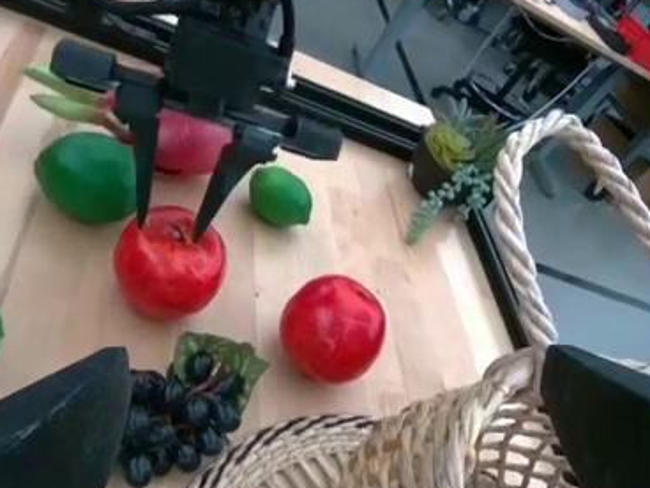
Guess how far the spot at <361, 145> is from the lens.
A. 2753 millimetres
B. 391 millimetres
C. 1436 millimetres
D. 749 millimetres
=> D. 749 millimetres
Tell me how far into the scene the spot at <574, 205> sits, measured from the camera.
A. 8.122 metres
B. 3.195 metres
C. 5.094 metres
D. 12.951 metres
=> B. 3.195 metres
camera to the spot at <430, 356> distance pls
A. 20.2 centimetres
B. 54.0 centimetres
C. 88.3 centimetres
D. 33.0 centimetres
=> B. 54.0 centimetres
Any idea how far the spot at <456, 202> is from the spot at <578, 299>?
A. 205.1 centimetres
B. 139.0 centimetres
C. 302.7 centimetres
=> A. 205.1 centimetres
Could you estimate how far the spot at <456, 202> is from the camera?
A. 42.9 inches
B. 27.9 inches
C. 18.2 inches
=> B. 27.9 inches
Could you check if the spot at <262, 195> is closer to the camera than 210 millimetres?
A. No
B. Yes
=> A. No
